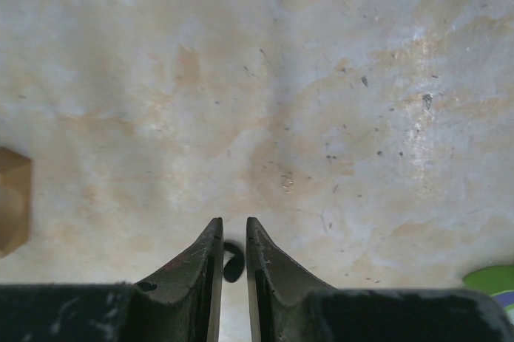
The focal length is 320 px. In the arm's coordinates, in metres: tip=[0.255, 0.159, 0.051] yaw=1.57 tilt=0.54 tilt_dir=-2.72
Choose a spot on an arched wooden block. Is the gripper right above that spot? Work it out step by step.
Arched wooden block: at (4, 166)
Spot straight below the gripper: (253, 188)
Error right in the image ≈ -0.159 m
Error up in the image ≈ 0.005 m
Image right, in the arm's axes = (cos(yaw), sin(yaw)) = (cos(1.57), sin(1.57)) = (0.001, 1.000)
Image up, in the arm's axes = (-sin(yaw), cos(yaw)) = (-1.000, 0.001)
Move = error right × image right + error up × image up = -0.159 × (0.001, 1.000) + 0.005 × (-1.000, 0.001) = (-0.005, -0.159) m
New position = tip + move = (0.255, 0.159) + (-0.005, -0.159) = (0.250, 0.000) m
Length of the move = √((-0.005)² + (-0.159)²) = 0.159 m
Lined up (within 0.02 m)? 0.159 ≥ 0.02, so no
